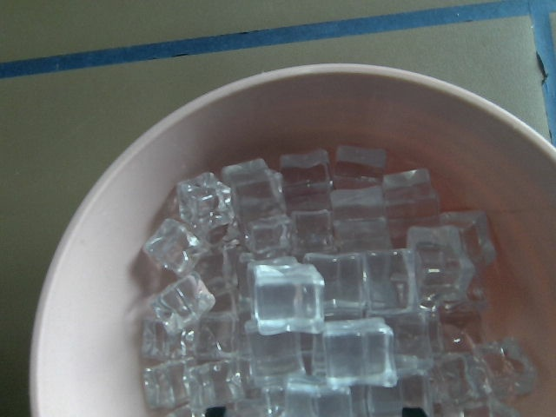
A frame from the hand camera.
camera depth of the point at (329, 290) = 17 centimetres
depth at the point at (241, 392) = 17 centimetres
the point at (284, 297) distance to camera = 15 centimetres
the point at (36, 293) depth = 24 centimetres
camera-to-point at (347, 168) distance = 19 centimetres
the point at (287, 340) depth (from camera) = 17 centimetres
